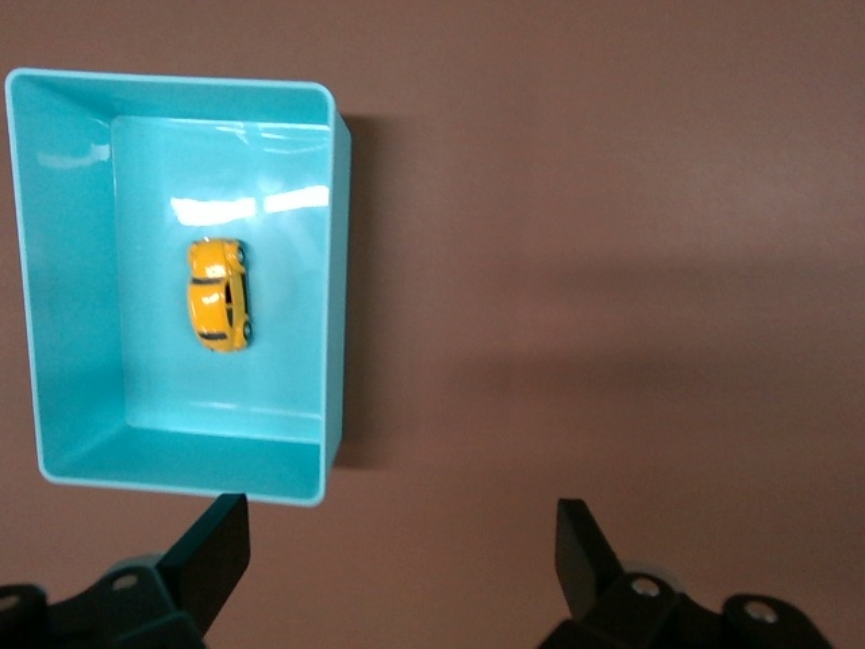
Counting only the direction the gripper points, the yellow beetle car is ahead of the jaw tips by 302 mm.
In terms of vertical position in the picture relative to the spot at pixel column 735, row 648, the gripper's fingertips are further up.
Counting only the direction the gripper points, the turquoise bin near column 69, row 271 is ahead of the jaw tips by 278 mm.
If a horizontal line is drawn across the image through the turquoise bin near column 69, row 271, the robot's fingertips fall below it.
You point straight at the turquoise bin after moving 297 mm to the left and 88 mm up.
